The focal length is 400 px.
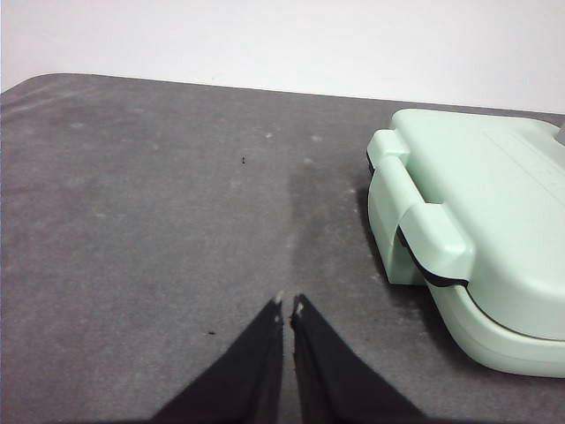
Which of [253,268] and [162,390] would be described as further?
[253,268]

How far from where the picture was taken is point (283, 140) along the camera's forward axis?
1.698 feet

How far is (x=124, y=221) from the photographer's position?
34.4 centimetres

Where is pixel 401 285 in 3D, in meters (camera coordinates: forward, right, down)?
(0.308, 0.086, 0.056)

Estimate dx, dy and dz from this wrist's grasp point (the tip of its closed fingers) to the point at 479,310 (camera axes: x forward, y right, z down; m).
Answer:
(0.092, 0.101, 0.023)

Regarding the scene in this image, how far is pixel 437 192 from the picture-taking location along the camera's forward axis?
27.0 cm

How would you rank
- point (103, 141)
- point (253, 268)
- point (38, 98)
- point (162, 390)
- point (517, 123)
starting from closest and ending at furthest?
point (162, 390) → point (253, 268) → point (517, 123) → point (103, 141) → point (38, 98)

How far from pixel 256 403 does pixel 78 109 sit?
56.7cm

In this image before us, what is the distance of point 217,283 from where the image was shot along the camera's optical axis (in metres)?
0.292

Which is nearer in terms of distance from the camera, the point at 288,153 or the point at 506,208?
the point at 506,208

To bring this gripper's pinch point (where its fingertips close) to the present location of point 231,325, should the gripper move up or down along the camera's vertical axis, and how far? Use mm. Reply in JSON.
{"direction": "down", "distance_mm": 44}

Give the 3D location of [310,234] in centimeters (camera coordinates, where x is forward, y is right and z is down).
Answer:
(35.3, 1.9, 2.0)

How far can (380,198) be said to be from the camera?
0.313 meters

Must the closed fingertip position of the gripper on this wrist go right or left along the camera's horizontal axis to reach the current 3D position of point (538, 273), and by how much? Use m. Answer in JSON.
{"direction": "right", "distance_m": 0.120}

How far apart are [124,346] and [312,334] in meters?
0.188

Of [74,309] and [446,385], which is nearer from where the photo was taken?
[446,385]

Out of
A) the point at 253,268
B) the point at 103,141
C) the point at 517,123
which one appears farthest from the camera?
the point at 103,141

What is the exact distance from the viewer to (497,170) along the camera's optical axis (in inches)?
11.26

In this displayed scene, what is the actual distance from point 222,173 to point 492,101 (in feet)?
1.807

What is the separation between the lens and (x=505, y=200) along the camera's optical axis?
0.822 ft

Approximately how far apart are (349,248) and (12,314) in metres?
0.244

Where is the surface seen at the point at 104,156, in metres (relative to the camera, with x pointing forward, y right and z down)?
(0.435, -0.199, -0.060)

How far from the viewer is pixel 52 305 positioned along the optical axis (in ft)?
0.862

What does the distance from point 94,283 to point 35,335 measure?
0.049 metres

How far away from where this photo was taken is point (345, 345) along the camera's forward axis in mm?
90

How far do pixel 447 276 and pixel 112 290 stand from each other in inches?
8.55

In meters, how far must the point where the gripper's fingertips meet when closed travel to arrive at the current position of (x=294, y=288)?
0.174
